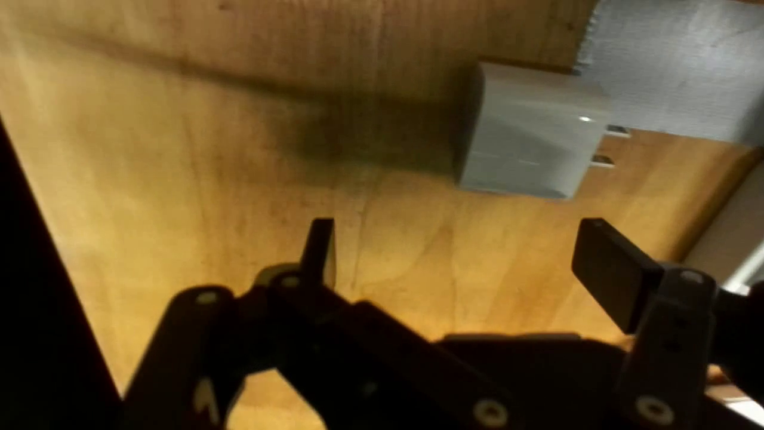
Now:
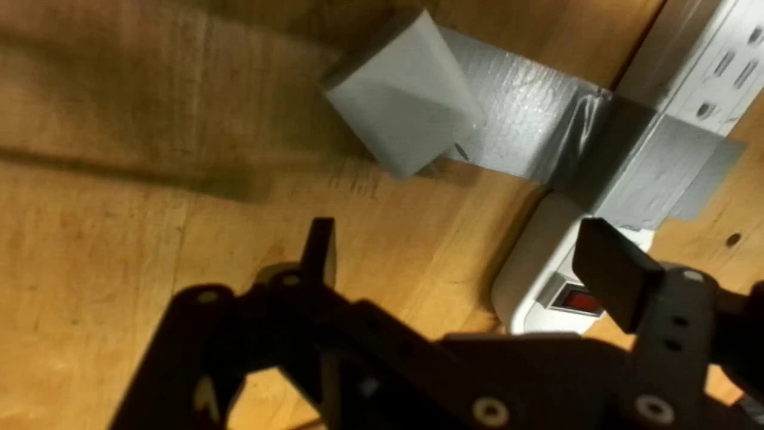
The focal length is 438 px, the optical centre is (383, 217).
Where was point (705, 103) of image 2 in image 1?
out of view
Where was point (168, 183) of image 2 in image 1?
[350, 175]
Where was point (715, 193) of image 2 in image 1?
out of view
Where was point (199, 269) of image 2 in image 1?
[377, 247]
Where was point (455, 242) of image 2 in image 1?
[637, 217]
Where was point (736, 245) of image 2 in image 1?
out of view
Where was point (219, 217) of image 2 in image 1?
[394, 201]
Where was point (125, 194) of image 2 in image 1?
[316, 187]
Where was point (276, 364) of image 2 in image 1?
on the gripper
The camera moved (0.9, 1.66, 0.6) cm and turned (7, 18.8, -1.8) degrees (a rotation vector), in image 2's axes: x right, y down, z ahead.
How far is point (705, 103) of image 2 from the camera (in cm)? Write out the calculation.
Match in image 1: out of view, so can't triangulate
Estimated depth ≈ 18.0 cm
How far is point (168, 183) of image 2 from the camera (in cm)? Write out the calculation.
Match in image 1: (350, 175)
Lens distortion: small
Corrected for the turn = (350, 175) rotated by (-7, -18.8, 1.8) degrees = (197, 224)
Shift in y = 224 - 183 = 41 px
Pixels from centre = 224 - 217 = 7 px
Depth = (focal length × move down - pixels from centre × move ahead) / shift = (438 × 1.66 - 7 × 0.6) / 41 = (727.08 - 4.2) / 41 = 722.88 / 41 = 17.6 cm
